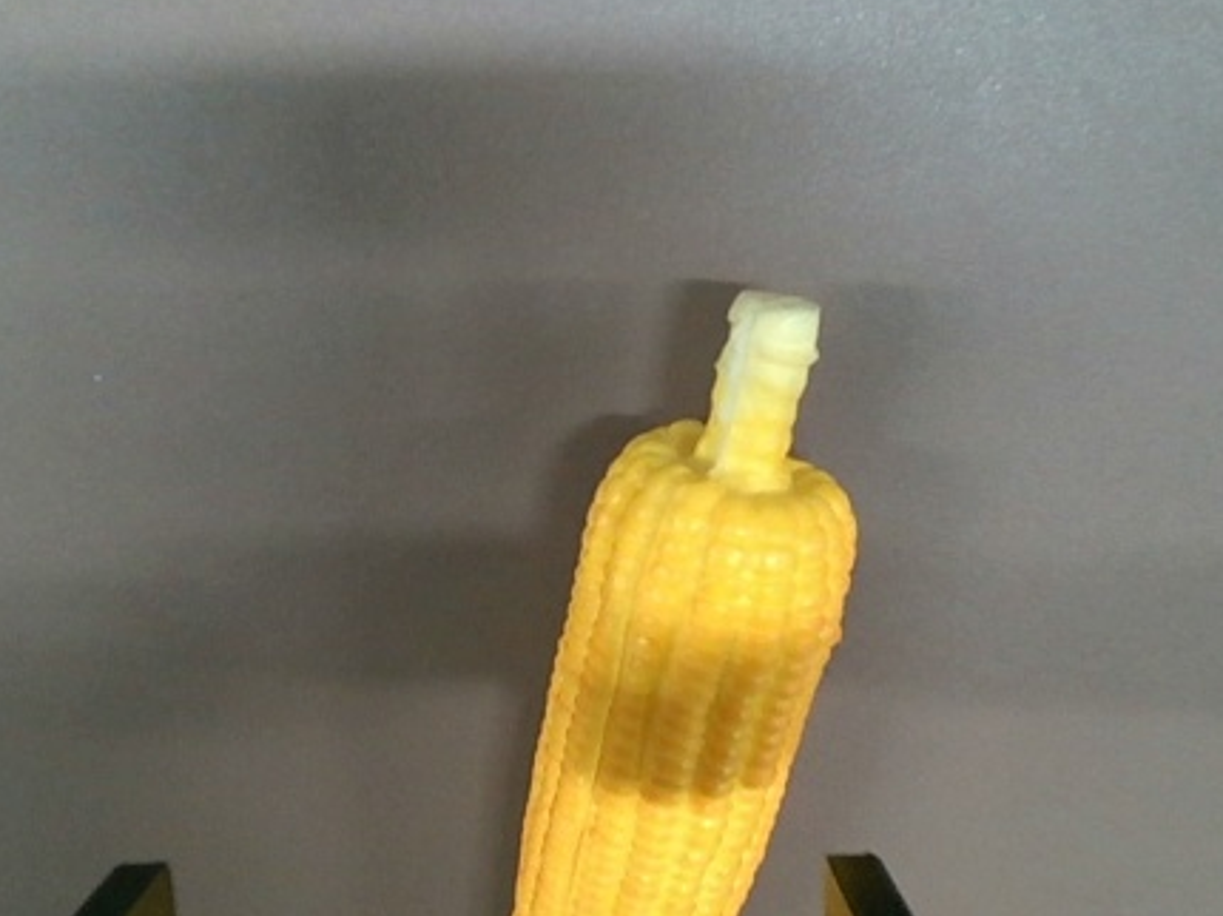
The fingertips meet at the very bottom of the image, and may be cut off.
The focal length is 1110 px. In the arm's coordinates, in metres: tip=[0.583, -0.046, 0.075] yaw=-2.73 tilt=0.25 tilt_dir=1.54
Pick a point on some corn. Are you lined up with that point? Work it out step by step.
Corn: pixel (698, 695)
Spot straight below the gripper: (542, 702)
Gap right in the picture: about 0.030 m
Gap up in the picture: about 0.013 m
Picture right, in the arm's axes = (cos(yaw), sin(yaw)) = (cos(-2.73), sin(-2.73)) = (-0.916, -0.400)
Picture up, in the arm's axes = (-sin(yaw), cos(yaw)) = (0.400, -0.916)
Move = gap right * picture right + gap up * picture up = 0.030 * (-0.916, -0.400) + 0.013 * (0.400, -0.916) = (-0.022, -0.024) m
Goal = tip + move = (0.583, -0.046) + (-0.022, -0.024) = (0.561, -0.070) m
Distance to move = sqrt((-0.022)^2 + (-0.024)^2) = 0.033 m
Lined up (within 0.02 m)? 0.033 >= 0.02, so no
